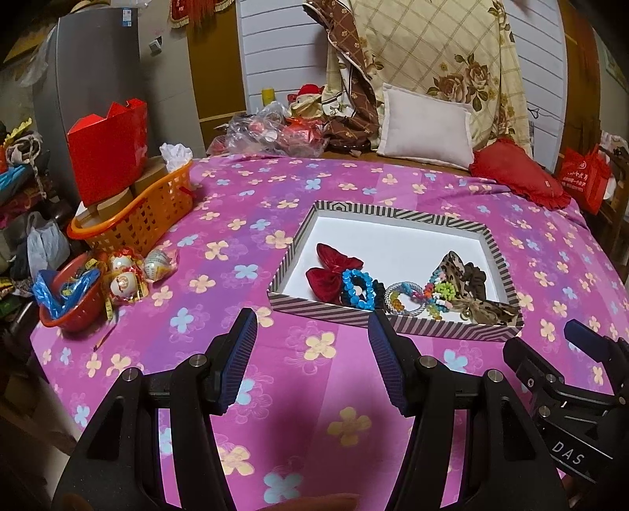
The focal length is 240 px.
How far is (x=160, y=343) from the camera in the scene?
0.870ft

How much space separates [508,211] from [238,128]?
91.2 cm

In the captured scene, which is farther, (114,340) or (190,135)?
(190,135)

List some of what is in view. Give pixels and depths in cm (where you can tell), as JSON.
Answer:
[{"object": "blue bead bracelet", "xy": [358, 289]}, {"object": "orange basket", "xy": [138, 216], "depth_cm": 37.1}, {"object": "striped box", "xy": [397, 214], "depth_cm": 40.9}, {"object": "red paper bag", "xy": [108, 146]}, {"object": "red velvet bow", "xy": [332, 269], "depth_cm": 32.6}, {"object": "multicoloured bead bracelet", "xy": [413, 299]}]

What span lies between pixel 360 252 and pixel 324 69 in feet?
3.33

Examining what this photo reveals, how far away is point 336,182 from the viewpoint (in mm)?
581

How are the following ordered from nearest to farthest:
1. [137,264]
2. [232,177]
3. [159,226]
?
[137,264], [159,226], [232,177]

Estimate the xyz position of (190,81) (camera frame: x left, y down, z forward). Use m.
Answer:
(0.708, -1.030, 1.007)

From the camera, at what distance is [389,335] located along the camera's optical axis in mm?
95

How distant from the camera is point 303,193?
0.55 m

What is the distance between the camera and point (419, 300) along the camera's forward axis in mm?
298

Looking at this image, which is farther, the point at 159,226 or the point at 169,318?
the point at 159,226

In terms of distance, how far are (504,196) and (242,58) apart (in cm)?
131.3

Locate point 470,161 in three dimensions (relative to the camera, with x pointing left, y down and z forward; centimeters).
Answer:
(-62.6, -37.6, 75.1)

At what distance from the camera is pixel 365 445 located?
17.2cm

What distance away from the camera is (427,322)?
0.774 ft

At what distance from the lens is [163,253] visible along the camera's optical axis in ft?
1.18

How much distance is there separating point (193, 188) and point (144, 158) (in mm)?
195
